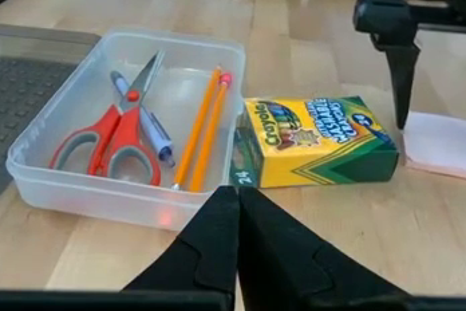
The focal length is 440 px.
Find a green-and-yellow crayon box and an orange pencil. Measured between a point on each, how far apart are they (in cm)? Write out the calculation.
Green-and-yellow crayon box: pixel (309, 142), depth ≈ 30.1 cm
Orange pencil: pixel (202, 160), depth ≈ 30.6 cm
Gap across the image ≈ 7.5 cm
Depth gap = 30.6 - 30.1 = 0.5 cm
Distance = sqrt(gap across the image^2 + depth gap^2) = sqrt(7.5^2 + 0.5^2) = 7.5 cm
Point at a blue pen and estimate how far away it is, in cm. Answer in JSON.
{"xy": [158, 137], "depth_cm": 31.5}
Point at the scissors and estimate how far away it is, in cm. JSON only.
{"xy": [114, 133], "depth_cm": 32.7}
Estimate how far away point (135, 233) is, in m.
0.262
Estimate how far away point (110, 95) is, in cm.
38.7
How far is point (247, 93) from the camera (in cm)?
40.7
